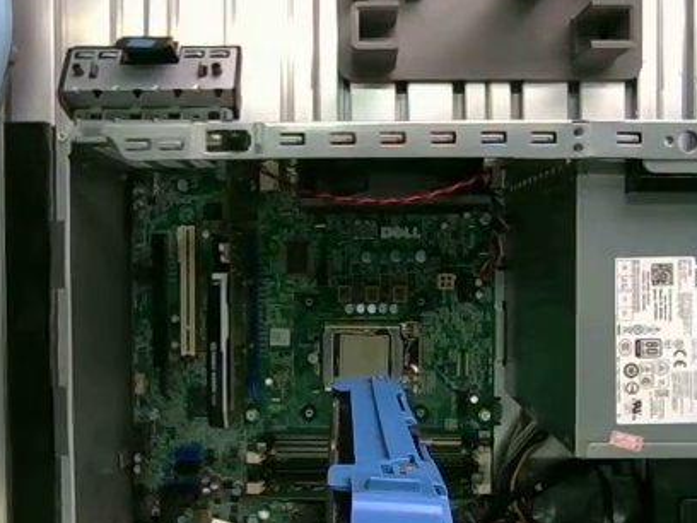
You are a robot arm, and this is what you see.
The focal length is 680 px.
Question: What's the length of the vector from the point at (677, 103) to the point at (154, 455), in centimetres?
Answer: They're about 43.1 centimetres apart.

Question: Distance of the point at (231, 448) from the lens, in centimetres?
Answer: 45.1 centimetres, roughly.

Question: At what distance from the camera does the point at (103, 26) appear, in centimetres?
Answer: That's 46.7 centimetres.

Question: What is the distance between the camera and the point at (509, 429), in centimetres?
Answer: Close to 46.1 centimetres.

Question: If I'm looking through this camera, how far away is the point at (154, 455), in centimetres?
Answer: Maybe 45.1 centimetres.

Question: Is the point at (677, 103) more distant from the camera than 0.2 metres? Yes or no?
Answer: Yes

